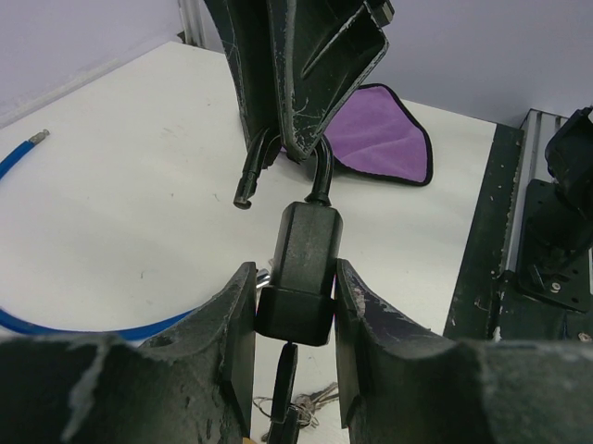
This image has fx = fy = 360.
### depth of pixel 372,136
21.6 inches from the camera.

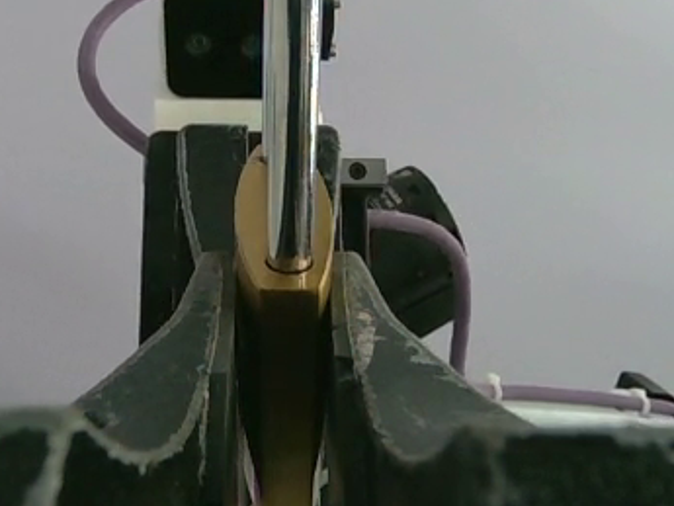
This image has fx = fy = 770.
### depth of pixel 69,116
26.7 inches from the camera.

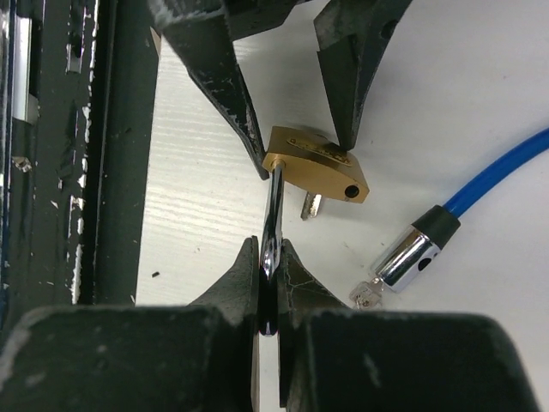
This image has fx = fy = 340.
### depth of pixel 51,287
10.1 inches from the camera.

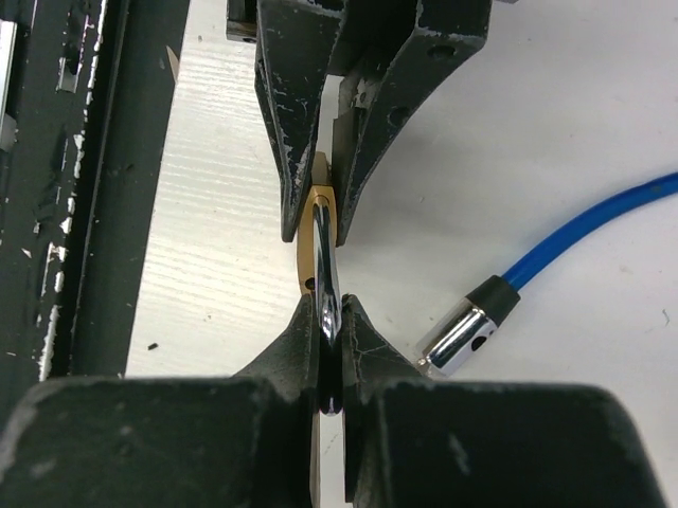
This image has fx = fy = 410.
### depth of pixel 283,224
7.4 inches from the camera.

